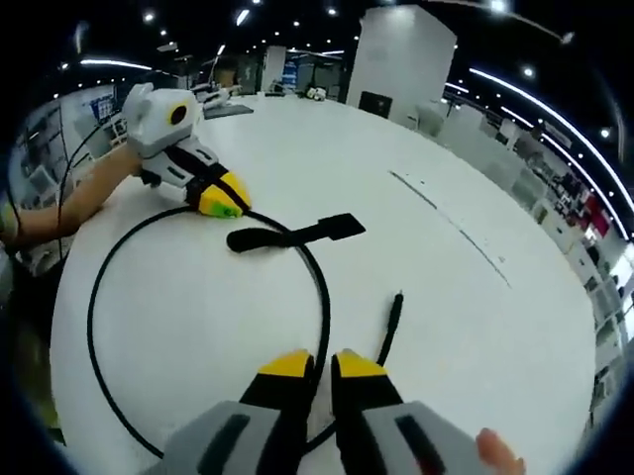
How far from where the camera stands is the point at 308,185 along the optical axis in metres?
0.271

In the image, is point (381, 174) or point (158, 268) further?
point (381, 174)

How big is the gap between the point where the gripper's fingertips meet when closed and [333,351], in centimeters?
1.3

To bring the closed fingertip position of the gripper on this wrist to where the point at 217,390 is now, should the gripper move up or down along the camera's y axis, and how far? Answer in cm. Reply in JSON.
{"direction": "down", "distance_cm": 3.2}

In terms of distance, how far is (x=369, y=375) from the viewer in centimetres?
8.0

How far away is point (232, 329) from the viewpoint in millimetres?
130

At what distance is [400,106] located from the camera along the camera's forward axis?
2036 millimetres

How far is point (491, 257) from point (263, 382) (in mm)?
318

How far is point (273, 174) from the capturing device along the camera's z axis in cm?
28.1

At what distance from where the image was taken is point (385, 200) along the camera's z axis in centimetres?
27.5

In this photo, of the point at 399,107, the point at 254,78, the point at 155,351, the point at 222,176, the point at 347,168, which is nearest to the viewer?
the point at 155,351

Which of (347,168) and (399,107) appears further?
(399,107)

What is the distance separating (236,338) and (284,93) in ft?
5.722

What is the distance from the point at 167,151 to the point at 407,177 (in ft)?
1.236

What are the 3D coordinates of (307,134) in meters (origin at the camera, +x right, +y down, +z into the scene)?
(-0.029, -0.286, 0.449)

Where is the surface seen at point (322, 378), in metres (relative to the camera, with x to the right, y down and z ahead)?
(0.002, 0.081, 0.116)

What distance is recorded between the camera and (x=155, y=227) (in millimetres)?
183

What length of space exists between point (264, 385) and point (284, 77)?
672.9cm

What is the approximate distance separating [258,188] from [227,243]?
10.9 centimetres

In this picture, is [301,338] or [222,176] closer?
[301,338]

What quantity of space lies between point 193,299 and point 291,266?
8.7cm

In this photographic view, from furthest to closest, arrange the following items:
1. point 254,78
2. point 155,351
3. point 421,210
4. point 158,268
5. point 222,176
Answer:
1. point 254,78
2. point 421,210
3. point 222,176
4. point 158,268
5. point 155,351

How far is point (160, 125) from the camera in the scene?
13.1 cm

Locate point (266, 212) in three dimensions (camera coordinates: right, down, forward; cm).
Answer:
(-5.8, -4.3, 22.0)

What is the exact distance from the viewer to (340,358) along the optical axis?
0.322 feet

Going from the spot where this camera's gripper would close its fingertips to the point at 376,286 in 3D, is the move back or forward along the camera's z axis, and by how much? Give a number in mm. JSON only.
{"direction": "forward", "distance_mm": 45}

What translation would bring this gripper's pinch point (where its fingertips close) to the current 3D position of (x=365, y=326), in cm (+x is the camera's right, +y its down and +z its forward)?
(2.3, 0.0, 1.9)
